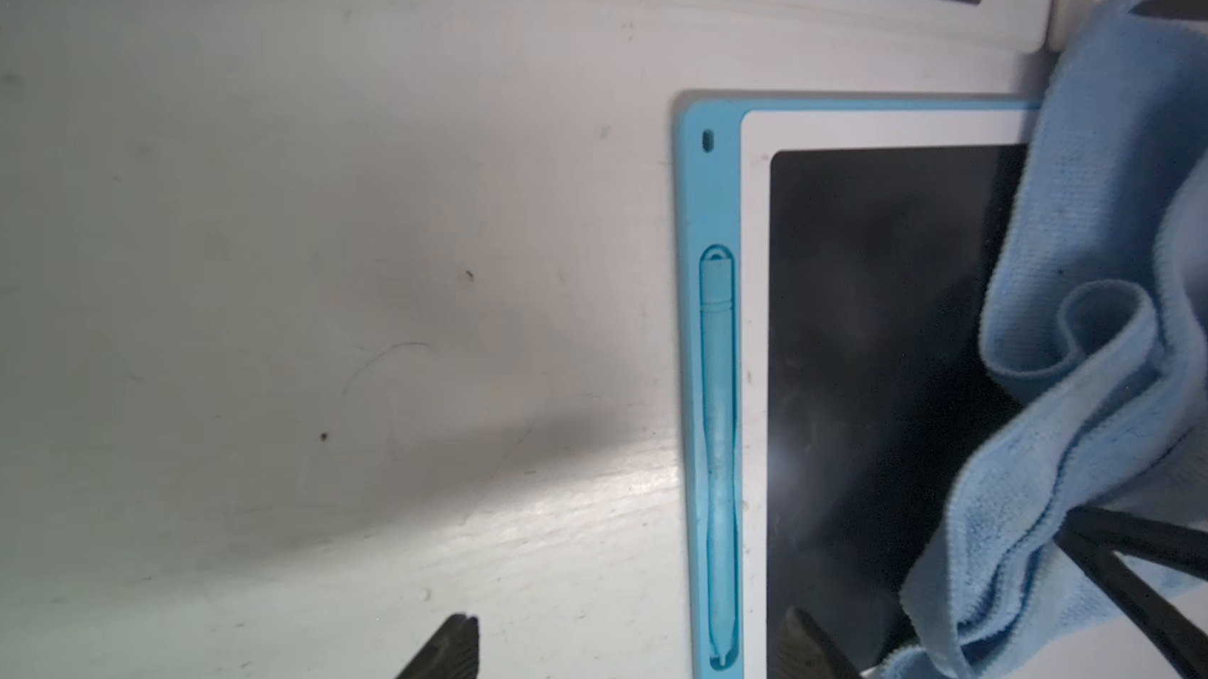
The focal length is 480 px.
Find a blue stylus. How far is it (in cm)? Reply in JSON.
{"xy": [717, 461], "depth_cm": 14.2}
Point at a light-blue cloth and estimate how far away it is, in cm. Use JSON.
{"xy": [1112, 237], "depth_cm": 16.1}
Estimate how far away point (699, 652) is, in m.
0.15
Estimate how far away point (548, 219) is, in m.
0.12
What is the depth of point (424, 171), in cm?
10.5
